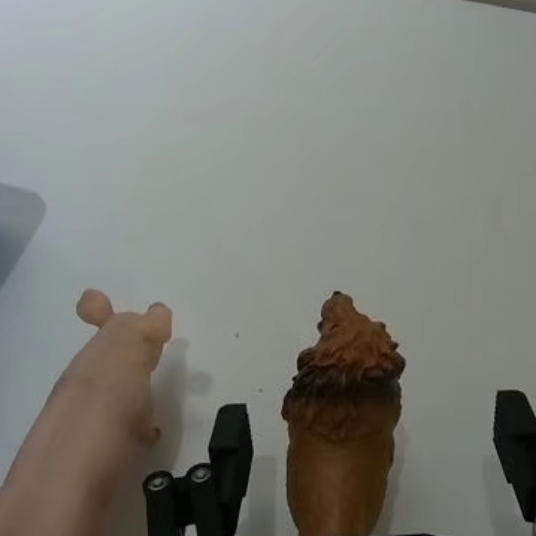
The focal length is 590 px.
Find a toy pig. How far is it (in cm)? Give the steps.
Position in the image: (75, 466)
Edges: (24, 439), (131, 475)
Span in pixels = √((131 - 24)² + (475 - 439)²) = 113 px
Real span ≈ 3.0 cm
Distance = focal length · real span / span in pixels = 590 · 3.0 / 113 = 15.7 cm
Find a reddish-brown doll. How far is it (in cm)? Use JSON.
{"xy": [344, 429], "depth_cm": 16.0}
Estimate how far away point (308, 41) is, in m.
0.359
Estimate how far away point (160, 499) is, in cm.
14.1
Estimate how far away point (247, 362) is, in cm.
22.5
